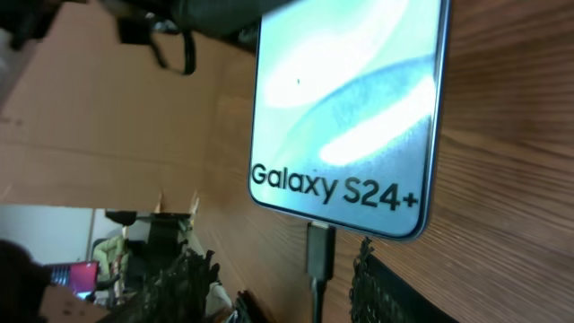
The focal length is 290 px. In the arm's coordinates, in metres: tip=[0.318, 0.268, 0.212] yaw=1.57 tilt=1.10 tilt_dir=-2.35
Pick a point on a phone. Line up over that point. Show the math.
Phone: pixel (352, 53)
Going straight down, the gripper lands at: (523, 248)
Error right in the image ≈ 0.022 m, after correcting for the viewing angle (in raw pixels, the point is left of the landing spot)
Error up in the image ≈ 0.074 m
Image right, in the arm's axes = (cos(yaw), sin(yaw)) = (cos(1.57), sin(1.57)) = (0.001, 1.000)
Image up, in the arm's axes = (-sin(yaw), cos(yaw)) = (-1.000, 0.001)
Move = error right * image right + error up * image up = 0.022 * (0.001, 1.000) + 0.074 * (-1.000, 0.001) = (-0.074, 0.022) m
Target = tip + move = (0.318, 0.268) + (-0.074, 0.022) = (0.244, 0.290) m
Distance to move = sqrt((-0.074)^2 + 0.022^2) = 0.077 m
Lined up before the move (within 0.02 m)? 0.077 >= 0.02, so no
